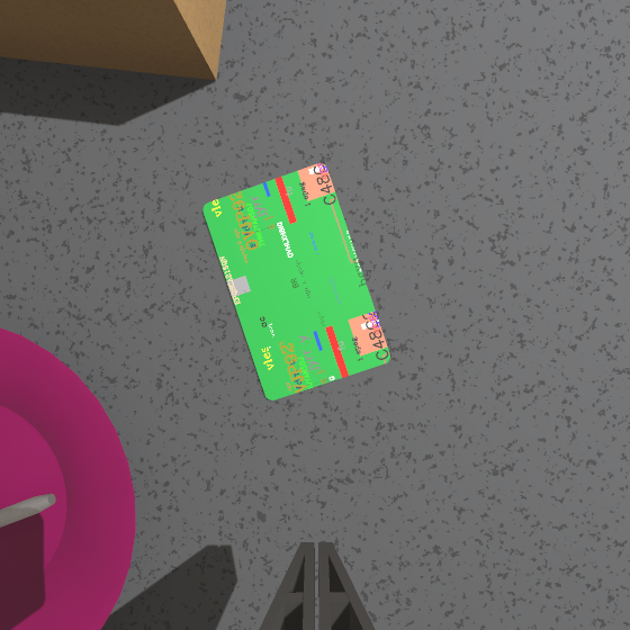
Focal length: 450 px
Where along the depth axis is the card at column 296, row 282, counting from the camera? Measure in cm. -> Estimated at 18.5 centimetres.
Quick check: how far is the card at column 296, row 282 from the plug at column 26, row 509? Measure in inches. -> I get 5.6 inches.
